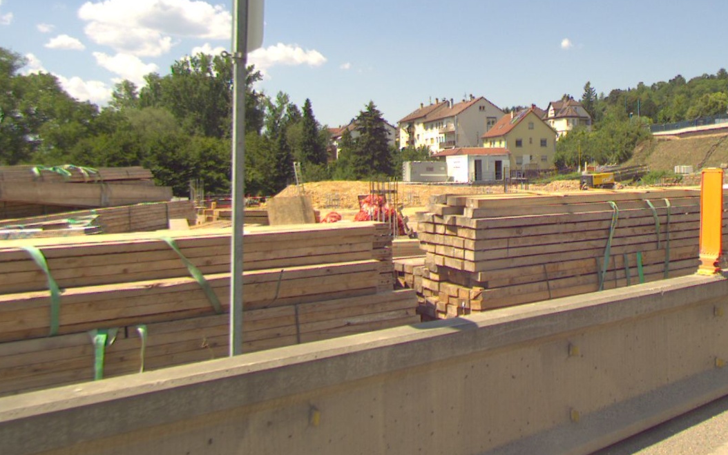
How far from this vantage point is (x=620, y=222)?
8.69m

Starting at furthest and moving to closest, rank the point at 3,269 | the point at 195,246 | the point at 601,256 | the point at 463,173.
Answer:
the point at 463,173
the point at 601,256
the point at 195,246
the point at 3,269

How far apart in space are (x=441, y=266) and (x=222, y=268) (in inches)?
121

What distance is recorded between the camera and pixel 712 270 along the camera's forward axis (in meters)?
9.62

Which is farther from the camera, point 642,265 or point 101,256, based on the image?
point 642,265

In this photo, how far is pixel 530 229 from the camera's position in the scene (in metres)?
7.94

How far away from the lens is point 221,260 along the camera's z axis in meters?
6.10

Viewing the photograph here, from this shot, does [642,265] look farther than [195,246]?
Yes

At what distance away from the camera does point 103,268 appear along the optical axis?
5.63 metres

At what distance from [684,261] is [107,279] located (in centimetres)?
747

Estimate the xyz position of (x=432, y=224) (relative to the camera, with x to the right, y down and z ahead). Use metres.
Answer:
(0.86, -0.04, 8.37)

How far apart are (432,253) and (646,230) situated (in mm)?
3045

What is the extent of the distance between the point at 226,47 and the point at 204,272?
3.38 metres

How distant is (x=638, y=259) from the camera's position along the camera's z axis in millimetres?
8882

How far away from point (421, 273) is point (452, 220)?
3.66 feet

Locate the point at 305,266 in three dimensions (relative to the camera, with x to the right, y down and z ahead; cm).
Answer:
(-49, 32, 622)

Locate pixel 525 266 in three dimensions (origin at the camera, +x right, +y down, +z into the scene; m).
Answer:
(1.91, 0.44, 7.95)

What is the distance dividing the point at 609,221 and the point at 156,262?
5.51 metres

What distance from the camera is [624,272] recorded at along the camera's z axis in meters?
8.72

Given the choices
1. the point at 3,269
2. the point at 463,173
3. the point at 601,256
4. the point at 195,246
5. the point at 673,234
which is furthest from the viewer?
the point at 463,173

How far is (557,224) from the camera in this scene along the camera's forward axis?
321 inches

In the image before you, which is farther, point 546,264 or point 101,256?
point 546,264

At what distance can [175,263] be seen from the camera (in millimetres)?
5948
